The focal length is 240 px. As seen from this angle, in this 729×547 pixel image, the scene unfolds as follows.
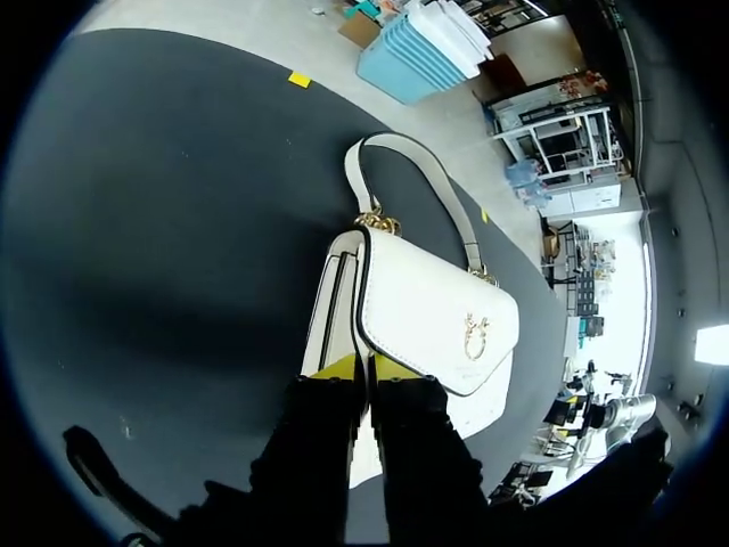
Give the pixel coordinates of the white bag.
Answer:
(328, 320)

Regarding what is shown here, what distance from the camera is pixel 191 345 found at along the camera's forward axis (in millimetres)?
95

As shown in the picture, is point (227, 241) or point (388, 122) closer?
point (227, 241)

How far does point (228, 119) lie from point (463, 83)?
362.4 centimetres

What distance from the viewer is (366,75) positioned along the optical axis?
119.0 centimetres

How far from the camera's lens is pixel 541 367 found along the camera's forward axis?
558 mm

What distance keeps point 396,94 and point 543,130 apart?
6.916 feet

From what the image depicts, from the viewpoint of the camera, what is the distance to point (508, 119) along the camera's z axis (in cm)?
234.3

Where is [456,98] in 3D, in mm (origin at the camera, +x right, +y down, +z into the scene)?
(1062, -1990, 2110)

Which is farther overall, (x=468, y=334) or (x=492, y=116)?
(x=492, y=116)

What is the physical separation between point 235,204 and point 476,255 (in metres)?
0.232

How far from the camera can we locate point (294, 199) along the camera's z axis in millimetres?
136

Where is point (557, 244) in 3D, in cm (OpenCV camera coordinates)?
(421.5, -58.2, 399.0)

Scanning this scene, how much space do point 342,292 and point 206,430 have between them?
0.373 ft

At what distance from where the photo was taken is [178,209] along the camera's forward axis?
94mm

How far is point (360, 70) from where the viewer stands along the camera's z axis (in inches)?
45.37

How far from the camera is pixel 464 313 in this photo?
13.2cm

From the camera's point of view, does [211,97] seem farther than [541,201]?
No
